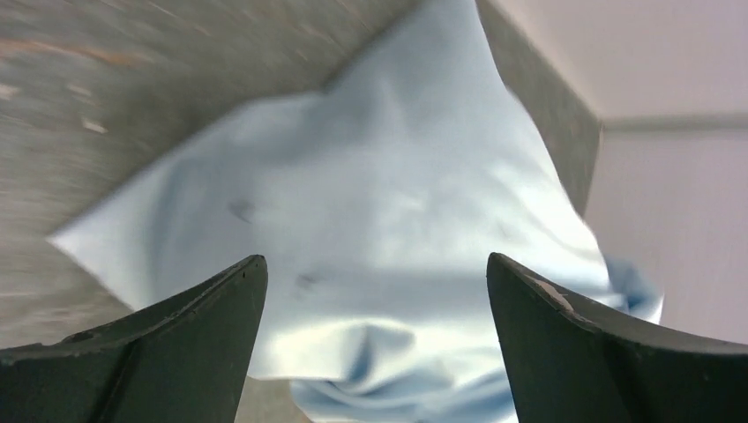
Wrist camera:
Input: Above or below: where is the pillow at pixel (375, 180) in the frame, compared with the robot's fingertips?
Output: Above.
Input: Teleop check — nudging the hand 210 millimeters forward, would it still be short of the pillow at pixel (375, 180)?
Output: No.
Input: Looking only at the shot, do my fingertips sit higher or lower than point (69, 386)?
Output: Higher.
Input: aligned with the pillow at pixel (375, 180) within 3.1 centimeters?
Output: No.
